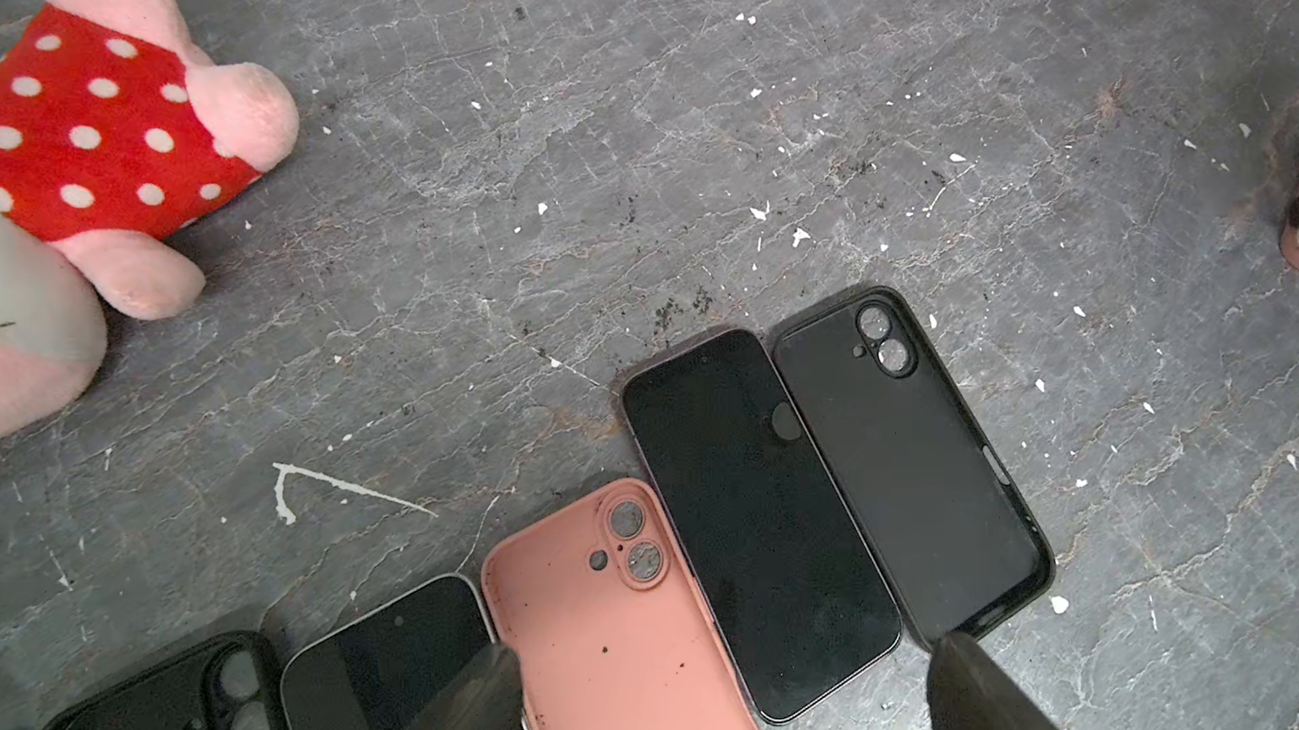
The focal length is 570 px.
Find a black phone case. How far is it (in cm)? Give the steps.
Location: (923, 479)
Opposite edges: (843, 499), (982, 430)
Span in the image = sqrt((982 - 843)**2 + (499 - 430)**2) = 155 px
Real span ~ 7.7 cm
Depth = focal length * real span / span in the image = 570 * 7.7 / 155 = 28.3 cm
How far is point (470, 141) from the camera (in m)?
0.296
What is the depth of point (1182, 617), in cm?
25.9
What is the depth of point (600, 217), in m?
0.290
